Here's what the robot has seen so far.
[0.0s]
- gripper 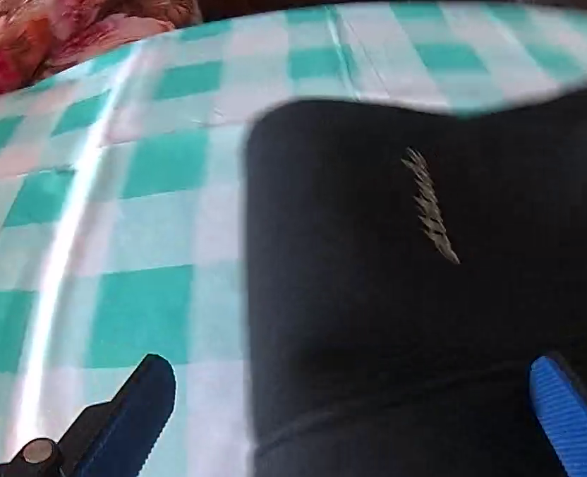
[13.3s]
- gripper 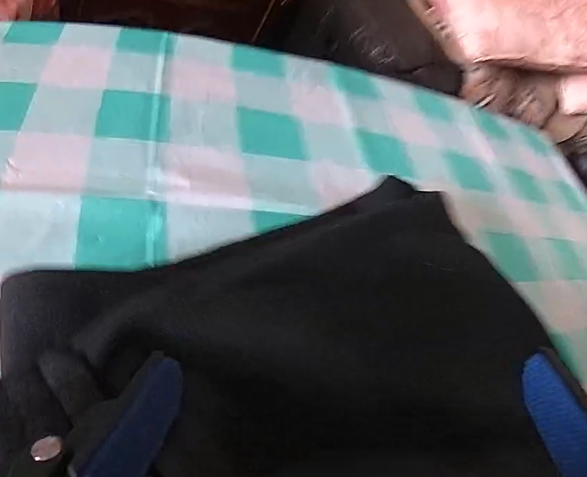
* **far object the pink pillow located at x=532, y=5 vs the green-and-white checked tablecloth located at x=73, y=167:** the pink pillow
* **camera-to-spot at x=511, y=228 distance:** 42.3 cm
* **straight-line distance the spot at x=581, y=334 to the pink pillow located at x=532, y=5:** 57.3 cm
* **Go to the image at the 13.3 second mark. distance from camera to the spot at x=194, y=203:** 29.2 cm
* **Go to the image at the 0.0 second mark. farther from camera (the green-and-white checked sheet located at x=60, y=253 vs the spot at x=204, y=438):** the green-and-white checked sheet located at x=60, y=253
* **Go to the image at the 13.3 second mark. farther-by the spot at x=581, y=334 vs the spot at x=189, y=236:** 9.3 cm
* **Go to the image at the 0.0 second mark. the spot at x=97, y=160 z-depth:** 29.1 cm
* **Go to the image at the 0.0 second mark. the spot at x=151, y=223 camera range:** 24.3 cm
